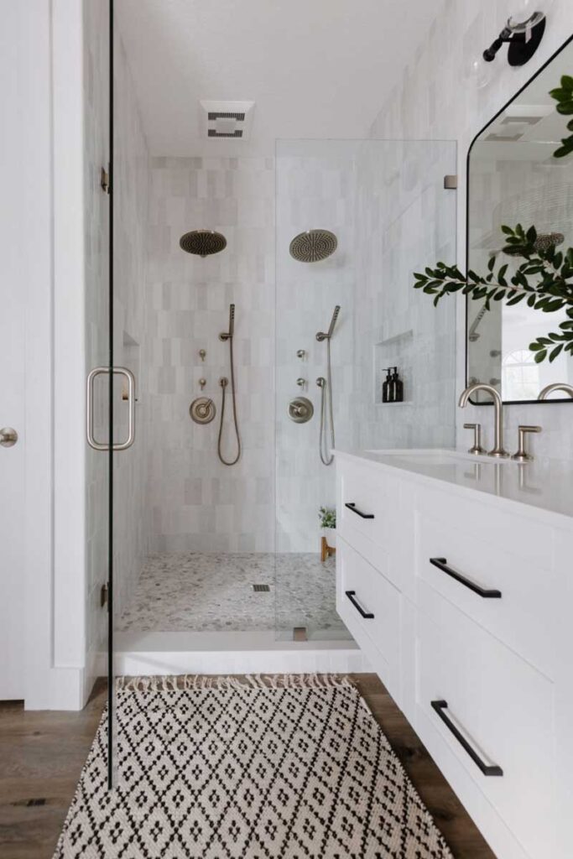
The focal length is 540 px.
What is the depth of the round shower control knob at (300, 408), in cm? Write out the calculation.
Edge pixels: (300, 396), (300, 424)
True size ≈ 11.6 cm
Apparent size = 424 - 396 = 28 px
Distance = focal length · true size / apparent size = 540 · 11.6 / 28 = 223.7 cm
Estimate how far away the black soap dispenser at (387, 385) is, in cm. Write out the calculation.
Edge pixels: (387, 367), (386, 403)
True size ≈ 14.5 cm
Apparent size = √((387 - 386)² + (403 - 367)²) = 36 px
Distance = focal length · true size / apparent size = 540 · 14.5 / 36 = 217.5 cm
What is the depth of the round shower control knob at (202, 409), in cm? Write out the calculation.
Edge pixels: (202, 396), (202, 425)
True size ≈ 19.8 cm
Apparent size = 425 - 396 = 29 px
Distance = focal length · true size / apparent size = 540 · 19.8 / 29 = 368.7 cm
